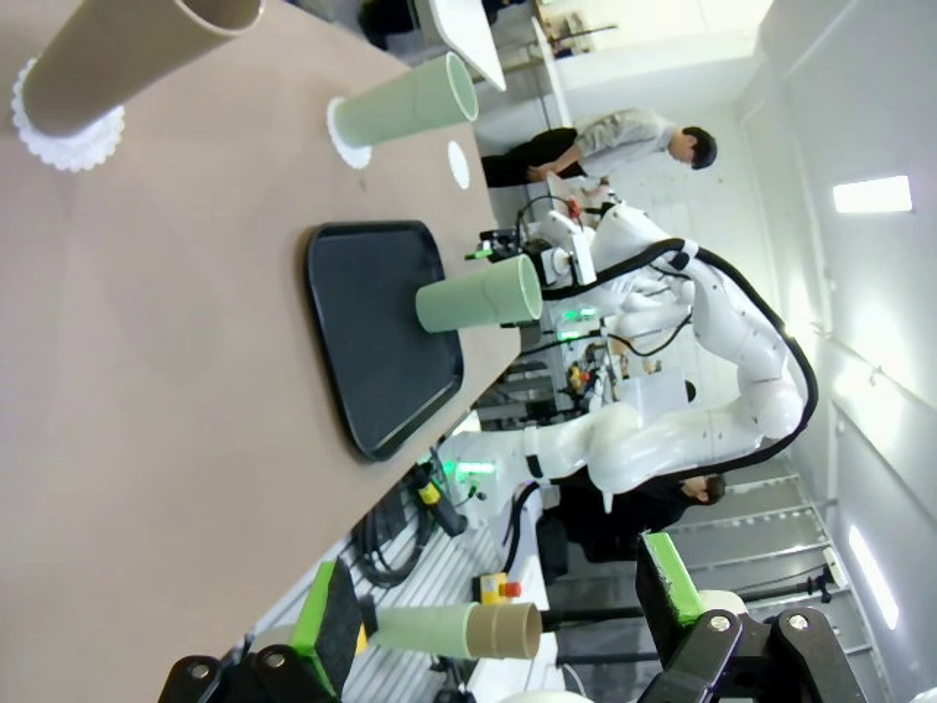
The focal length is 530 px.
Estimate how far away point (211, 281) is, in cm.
38.9
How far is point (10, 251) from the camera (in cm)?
22.5
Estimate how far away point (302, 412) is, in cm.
47.7
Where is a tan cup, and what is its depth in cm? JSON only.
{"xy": [114, 47], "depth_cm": 19.8}
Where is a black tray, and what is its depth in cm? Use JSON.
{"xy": [396, 372], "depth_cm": 65.7}
